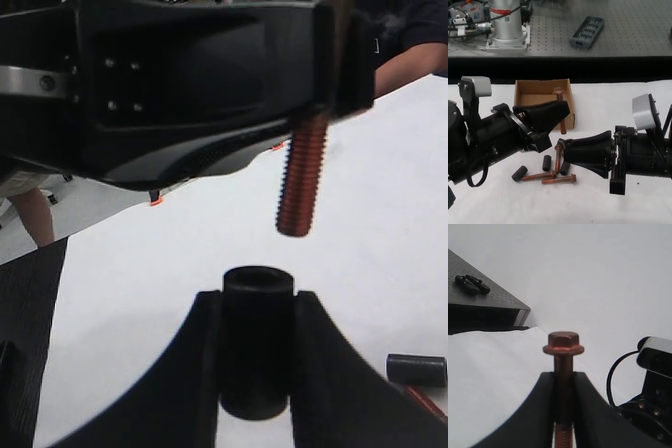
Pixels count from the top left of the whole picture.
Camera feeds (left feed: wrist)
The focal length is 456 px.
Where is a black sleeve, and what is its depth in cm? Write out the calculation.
Pixel: (257, 340)
Opposite edges: (250, 420), (260, 266)
Span in the image = √((260 - 250)² + (420 - 266)²) = 154 px
True span ≈ 3.6 cm
Depth = focal length · true span / span in the image = 456 · 3.6 / 154 = 10.7 cm
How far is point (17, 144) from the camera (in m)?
0.11
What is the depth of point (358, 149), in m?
0.60
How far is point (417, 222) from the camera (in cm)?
42.7
